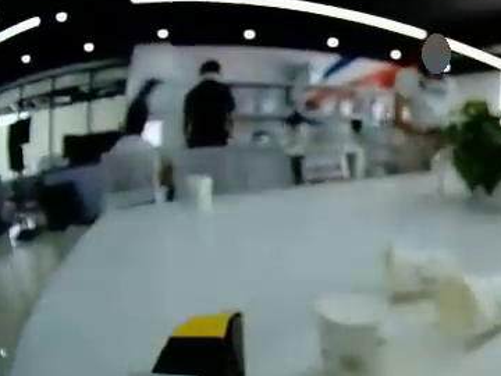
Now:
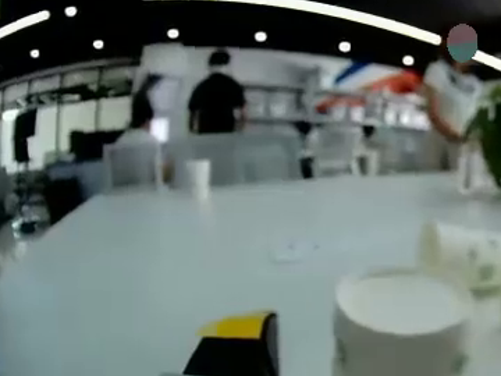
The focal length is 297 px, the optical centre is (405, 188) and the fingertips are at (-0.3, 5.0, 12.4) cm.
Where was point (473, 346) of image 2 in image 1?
[418, 340]
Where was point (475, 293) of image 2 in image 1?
[422, 297]
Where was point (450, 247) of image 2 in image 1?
[401, 265]
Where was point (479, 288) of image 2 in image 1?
[426, 293]
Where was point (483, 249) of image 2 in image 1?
[426, 267]
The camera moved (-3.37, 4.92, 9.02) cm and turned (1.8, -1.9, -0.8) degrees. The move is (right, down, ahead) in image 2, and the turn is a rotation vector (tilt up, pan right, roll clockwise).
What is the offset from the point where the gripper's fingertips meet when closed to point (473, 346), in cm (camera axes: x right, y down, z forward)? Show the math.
Match in image 1: (418, 340)
Lens distortion: too large to triangulate
Estimated depth ≈ 19.3 cm
Right of the camera ≈ 5.1 cm
Down from the camera ≈ 11.6 cm
From the fingertips = (right, down, depth) - fingertips = (5.1, 11.6, 19.3) - (-0.3, 5.0, 12.4) = (5.4, 6.6, 6.9) cm
Between the fingers? no
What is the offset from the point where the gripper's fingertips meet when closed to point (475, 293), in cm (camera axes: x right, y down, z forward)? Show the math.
Match in image 1: (422, 297)
Lens distortion: too large to triangulate
Estimated depth ≈ 26.3 cm
Right of the camera ≈ 6.6 cm
Down from the camera ≈ 9.9 cm
From the fingertips = (right, down, depth) - fingertips = (6.6, 9.9, 26.3) - (-0.3, 5.0, 12.4) = (6.9, 4.9, 13.9) cm
Between the fingers? no
